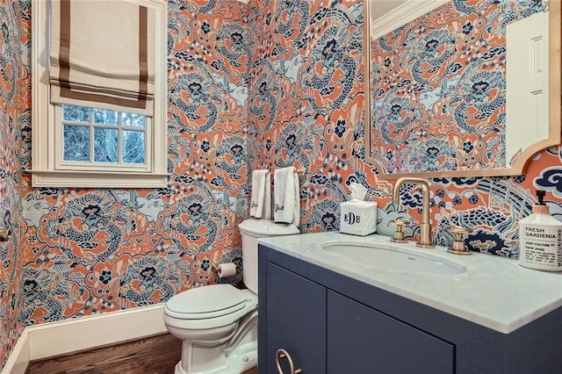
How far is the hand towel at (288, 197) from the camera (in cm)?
175.7
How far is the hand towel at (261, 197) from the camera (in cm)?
199.4
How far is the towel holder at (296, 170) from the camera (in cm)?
177.0
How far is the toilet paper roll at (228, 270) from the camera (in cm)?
217.2
